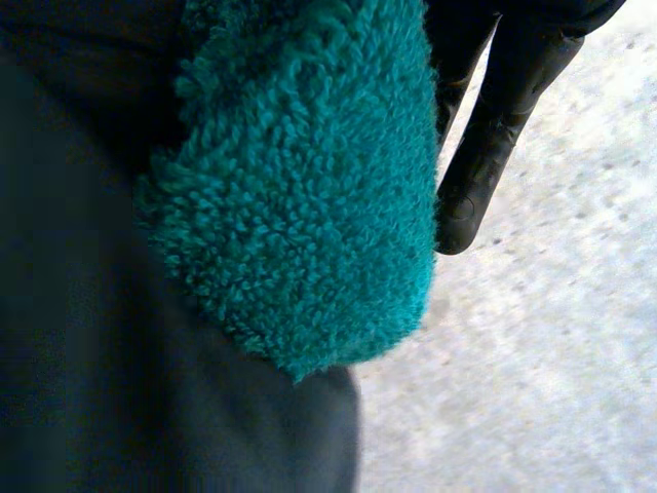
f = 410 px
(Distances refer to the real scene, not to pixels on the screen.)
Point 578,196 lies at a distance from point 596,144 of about three inches.
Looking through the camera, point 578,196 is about twenty inches away.
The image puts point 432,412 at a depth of twenty inches.
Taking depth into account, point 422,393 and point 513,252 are eight inches apart.
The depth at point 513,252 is twenty inches.
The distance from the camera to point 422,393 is twenty inches.
